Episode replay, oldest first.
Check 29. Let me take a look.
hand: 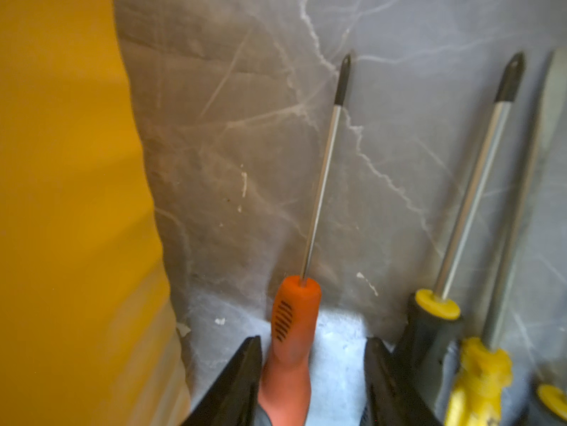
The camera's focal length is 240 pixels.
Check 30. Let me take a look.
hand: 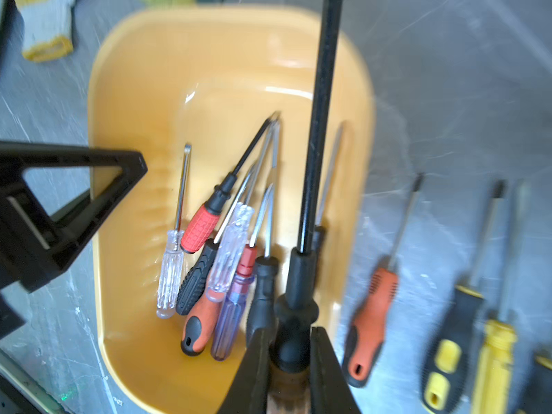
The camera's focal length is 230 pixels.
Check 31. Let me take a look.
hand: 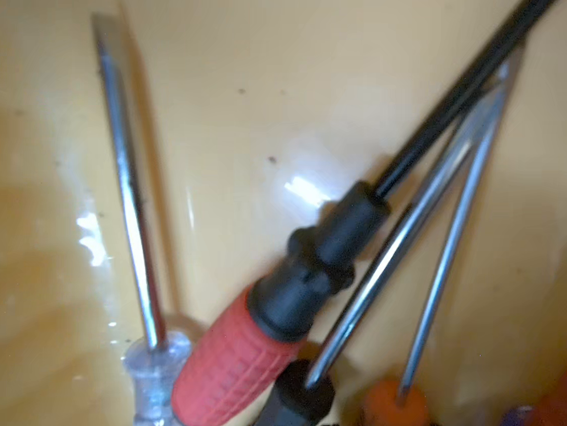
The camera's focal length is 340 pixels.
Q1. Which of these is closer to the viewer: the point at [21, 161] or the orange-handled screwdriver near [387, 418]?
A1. The orange-handled screwdriver near [387, 418]

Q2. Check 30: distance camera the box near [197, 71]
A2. 17.8 cm

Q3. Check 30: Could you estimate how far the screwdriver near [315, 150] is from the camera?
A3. 7.3 cm

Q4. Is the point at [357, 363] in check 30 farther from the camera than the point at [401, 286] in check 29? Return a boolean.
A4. True

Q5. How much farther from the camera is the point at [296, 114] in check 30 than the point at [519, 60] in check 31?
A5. 12.8 cm

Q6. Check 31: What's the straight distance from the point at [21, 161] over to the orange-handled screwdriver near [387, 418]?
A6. 10.6 cm

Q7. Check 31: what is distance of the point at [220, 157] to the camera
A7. 9.1 cm

